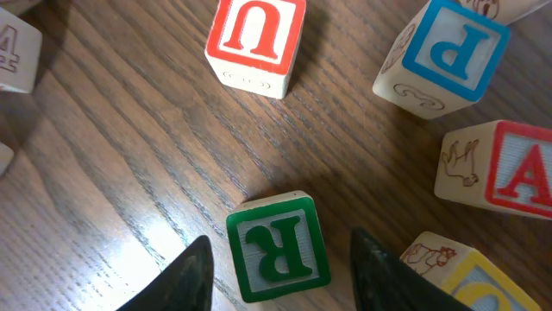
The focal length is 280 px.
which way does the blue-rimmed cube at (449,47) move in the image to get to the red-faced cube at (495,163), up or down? down
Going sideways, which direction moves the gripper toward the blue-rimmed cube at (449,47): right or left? right
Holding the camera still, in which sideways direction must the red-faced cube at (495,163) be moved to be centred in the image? left
